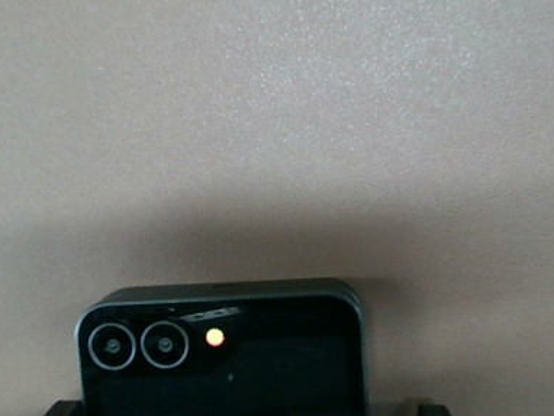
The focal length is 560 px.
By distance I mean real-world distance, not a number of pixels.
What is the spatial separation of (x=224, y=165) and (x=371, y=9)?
55 mm

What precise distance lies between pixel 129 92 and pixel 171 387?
0.249 feet

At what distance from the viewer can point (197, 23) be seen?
0.144 metres

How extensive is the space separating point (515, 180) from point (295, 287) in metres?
0.062

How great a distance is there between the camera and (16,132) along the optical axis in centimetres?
15.0

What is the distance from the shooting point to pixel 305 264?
0.149m

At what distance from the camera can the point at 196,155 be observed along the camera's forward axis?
5.81 inches

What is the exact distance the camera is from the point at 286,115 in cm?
14.5

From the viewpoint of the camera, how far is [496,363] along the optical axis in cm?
14.7

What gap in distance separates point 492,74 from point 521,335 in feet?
0.224

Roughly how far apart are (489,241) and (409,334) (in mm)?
32

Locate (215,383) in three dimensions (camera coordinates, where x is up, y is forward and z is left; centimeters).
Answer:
(-4.3, 13.8, 1.5)

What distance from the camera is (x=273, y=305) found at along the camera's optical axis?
0.135m

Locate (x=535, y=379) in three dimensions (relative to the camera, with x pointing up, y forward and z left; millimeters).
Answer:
(-45, 147, -69)

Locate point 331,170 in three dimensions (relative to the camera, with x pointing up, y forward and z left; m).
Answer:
(0.010, 0.145, -0.014)

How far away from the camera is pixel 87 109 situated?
148 mm

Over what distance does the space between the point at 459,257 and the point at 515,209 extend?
1.9 centimetres

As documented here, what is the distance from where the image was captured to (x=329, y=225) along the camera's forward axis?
147 mm
